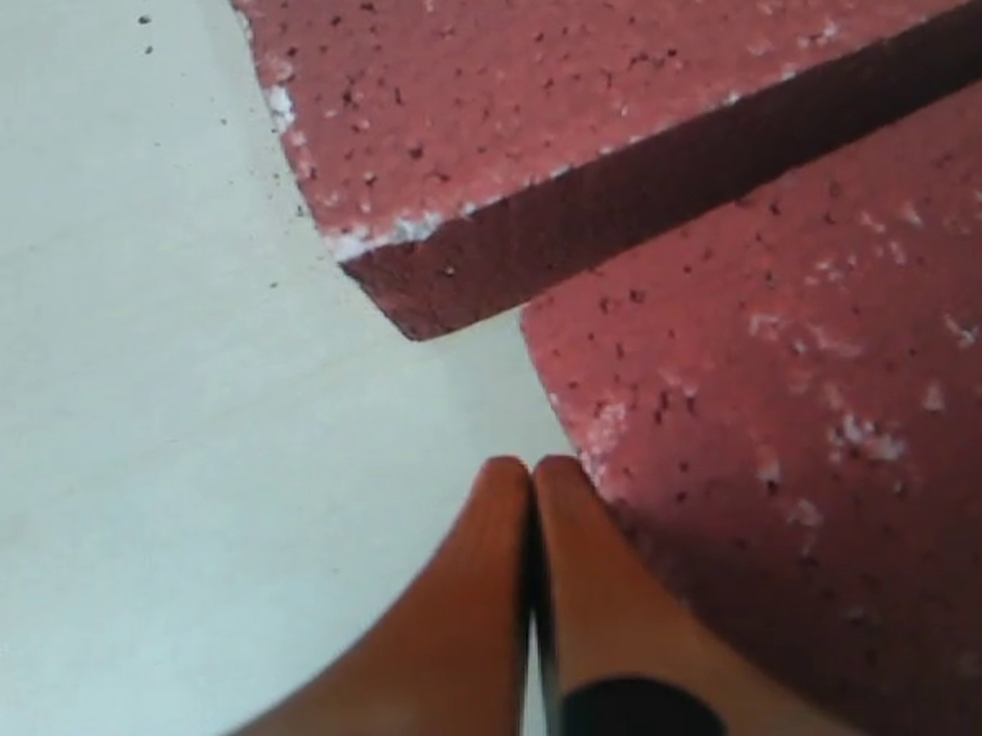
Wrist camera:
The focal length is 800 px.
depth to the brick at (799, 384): 9.7cm.
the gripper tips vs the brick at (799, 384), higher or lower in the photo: Lower.
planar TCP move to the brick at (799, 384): Right 3.1cm, up 2.9cm.
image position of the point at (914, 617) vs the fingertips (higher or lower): Lower.
